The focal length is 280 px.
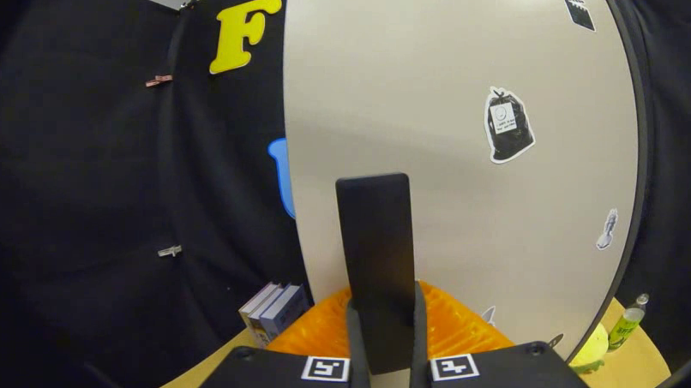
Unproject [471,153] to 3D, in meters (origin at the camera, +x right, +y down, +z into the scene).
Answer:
(0.073, -0.026, 0.150)

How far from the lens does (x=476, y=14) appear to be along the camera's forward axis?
126 millimetres

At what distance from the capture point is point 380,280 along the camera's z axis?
12.0 centimetres

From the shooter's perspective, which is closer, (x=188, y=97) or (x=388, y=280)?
(x=388, y=280)

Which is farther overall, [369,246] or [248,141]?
[248,141]

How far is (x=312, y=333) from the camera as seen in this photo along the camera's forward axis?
0.100m

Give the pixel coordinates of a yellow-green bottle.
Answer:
(627,325)

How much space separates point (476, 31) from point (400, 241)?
14.8 centimetres

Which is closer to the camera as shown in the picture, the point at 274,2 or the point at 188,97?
the point at 274,2

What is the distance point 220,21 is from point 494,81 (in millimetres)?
1005

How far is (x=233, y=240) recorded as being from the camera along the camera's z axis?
34.94 inches

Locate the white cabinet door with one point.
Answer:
(437, 69)

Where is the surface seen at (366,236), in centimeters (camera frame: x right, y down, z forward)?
(0.8, 2.1, 11.6)

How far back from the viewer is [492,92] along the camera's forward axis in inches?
5.55

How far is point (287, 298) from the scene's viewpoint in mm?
525

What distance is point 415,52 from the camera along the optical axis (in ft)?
0.440

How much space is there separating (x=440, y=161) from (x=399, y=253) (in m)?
0.066

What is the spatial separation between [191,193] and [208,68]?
1.575 ft

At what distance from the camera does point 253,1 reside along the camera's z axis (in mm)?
694
